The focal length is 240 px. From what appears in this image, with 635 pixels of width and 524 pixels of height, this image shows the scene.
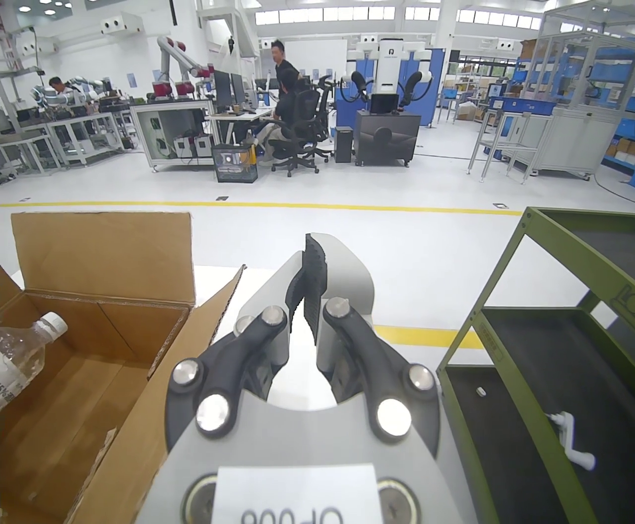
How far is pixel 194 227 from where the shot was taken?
2079 millimetres

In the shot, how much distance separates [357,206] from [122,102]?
5155mm

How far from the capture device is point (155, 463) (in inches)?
5.26

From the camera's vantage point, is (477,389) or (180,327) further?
(477,389)

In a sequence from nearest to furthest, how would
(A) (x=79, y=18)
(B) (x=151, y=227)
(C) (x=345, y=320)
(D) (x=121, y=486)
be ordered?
(C) (x=345, y=320) → (D) (x=121, y=486) → (B) (x=151, y=227) → (A) (x=79, y=18)

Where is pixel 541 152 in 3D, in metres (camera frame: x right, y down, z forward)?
(2.993, -1.317, 2.753)

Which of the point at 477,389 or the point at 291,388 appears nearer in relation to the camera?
the point at 291,388

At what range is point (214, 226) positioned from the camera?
208.5 cm

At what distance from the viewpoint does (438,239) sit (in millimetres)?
1838

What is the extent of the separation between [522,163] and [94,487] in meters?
4.888

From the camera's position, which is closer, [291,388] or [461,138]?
[291,388]

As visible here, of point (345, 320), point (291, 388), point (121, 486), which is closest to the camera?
point (345, 320)

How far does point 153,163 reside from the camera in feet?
10.843

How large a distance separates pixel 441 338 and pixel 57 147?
5958 mm

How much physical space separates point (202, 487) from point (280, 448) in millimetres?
17

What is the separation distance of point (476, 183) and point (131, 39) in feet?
23.355

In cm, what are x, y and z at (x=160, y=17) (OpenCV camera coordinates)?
(-304.5, -502.9, 460.3)

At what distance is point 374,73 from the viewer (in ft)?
10.056

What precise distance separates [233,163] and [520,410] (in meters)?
3.104

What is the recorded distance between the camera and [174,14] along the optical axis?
4.563m

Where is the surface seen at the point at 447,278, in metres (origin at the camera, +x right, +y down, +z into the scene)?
(0.888, 0.146, 1.470)

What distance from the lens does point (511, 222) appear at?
202.2 cm

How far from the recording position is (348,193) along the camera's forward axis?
2.587 meters
